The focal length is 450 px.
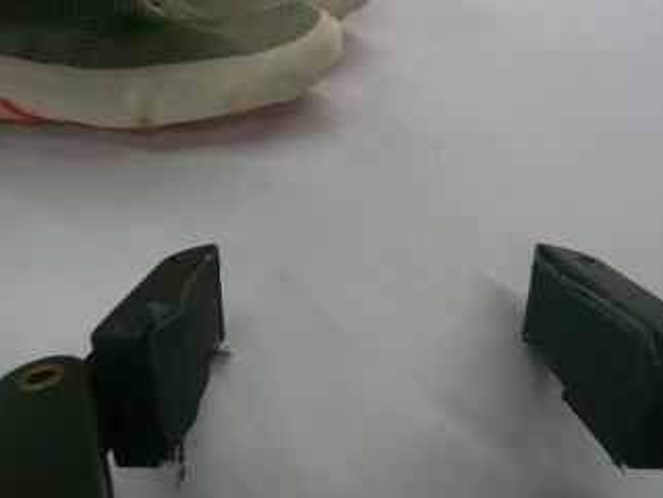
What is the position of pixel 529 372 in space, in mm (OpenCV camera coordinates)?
(47, 30, 107)

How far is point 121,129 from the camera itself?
0.480ft

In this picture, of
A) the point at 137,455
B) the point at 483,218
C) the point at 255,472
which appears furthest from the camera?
the point at 483,218

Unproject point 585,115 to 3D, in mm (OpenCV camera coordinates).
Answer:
(86, -45, 150)

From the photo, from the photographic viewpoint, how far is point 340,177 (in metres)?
0.14

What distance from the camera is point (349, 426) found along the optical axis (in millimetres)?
104

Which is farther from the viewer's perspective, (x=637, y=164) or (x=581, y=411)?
(x=637, y=164)

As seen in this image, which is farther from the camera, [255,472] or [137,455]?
[255,472]

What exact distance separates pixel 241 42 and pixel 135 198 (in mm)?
54

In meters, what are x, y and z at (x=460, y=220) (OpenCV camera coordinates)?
(0.038, -0.008, 0.130)

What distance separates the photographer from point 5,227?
0.13m

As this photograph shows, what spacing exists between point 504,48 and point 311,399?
5.63 inches

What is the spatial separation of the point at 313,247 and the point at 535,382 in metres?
0.07

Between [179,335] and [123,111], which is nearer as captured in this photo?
[179,335]

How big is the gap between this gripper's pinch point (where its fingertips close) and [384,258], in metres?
0.01

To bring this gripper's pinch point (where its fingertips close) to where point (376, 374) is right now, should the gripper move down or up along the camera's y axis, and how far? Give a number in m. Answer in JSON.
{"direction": "down", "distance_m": 0.024}

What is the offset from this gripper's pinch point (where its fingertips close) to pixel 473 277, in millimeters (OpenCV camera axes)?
(28, 1, 10)

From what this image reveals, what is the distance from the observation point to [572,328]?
7.9cm

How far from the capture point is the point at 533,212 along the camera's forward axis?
13.2 centimetres

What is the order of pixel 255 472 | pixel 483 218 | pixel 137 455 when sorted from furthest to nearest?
pixel 483 218
pixel 255 472
pixel 137 455

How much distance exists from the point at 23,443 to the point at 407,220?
0.10m

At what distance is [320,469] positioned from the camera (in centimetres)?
10.0

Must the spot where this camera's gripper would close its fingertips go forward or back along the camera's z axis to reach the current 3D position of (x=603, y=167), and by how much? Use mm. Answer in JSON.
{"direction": "forward", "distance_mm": 27}

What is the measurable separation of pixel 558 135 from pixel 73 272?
0.15m

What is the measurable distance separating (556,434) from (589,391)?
36mm

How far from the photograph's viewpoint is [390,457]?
0.10 m

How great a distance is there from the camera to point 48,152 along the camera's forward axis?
0.14m
